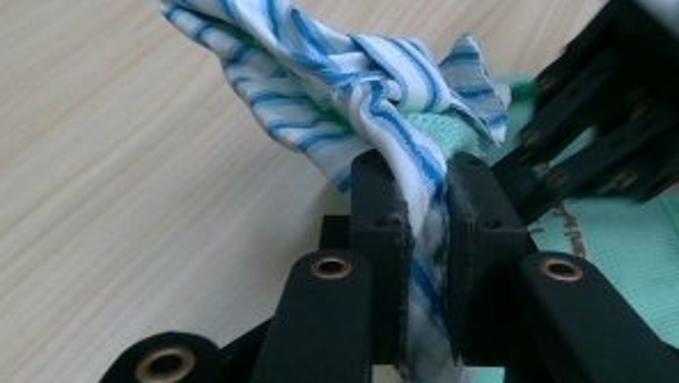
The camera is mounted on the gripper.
camera range to the blue-and-white striped cloth located at [310, 65] (cm) ... 10.9
pixel [414, 97] distance from viewpoint (cm) ... 11.0
front-most of pixel [407, 331], pixel [609, 246] ... pixel [407, 331]
pixel [358, 28] depth estimate (cm) ... 29.7
less depth (pixel [342, 111] vs pixel [609, 131]) ... pixel [342, 111]
distance camera to pixel [627, 170] (cm) ... 16.2
spatial distance the blue-and-white striped cloth located at [310, 65] to pixel [342, 111] (cm) ... 1.3
